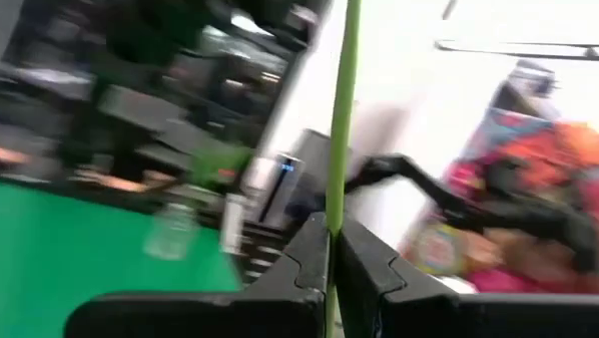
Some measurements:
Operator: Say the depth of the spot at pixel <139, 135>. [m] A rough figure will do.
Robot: Around 1.07 metres.
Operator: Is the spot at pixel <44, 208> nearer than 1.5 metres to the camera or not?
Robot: yes
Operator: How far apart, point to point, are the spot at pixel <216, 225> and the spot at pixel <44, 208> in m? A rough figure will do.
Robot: The distance is about 0.39 metres.
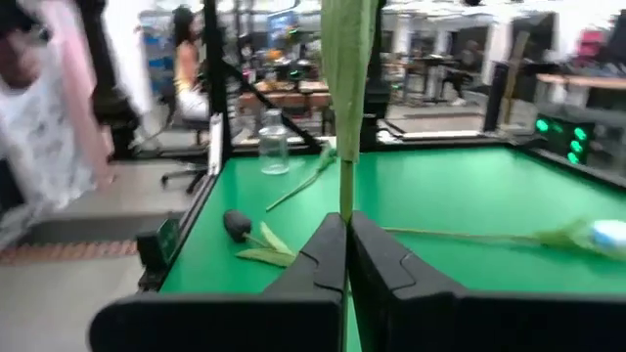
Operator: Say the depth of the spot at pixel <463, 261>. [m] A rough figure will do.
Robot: Around 0.37 metres.
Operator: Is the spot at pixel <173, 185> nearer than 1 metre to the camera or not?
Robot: no
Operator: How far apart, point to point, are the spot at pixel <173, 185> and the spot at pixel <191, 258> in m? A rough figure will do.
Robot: The distance is about 2.68 metres.
